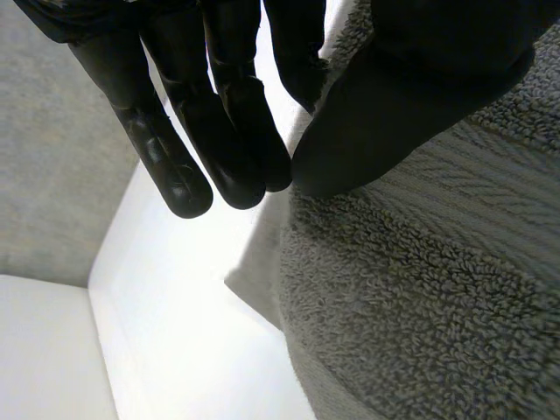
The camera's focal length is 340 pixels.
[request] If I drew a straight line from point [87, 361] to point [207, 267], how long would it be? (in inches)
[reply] 11.1 inches
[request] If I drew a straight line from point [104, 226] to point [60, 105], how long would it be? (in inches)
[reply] 9.0 inches
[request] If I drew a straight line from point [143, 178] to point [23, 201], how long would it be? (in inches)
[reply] 8.0 inches
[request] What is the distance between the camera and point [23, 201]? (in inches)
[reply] 23.0 inches
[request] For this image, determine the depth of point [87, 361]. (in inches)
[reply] 19.1 inches
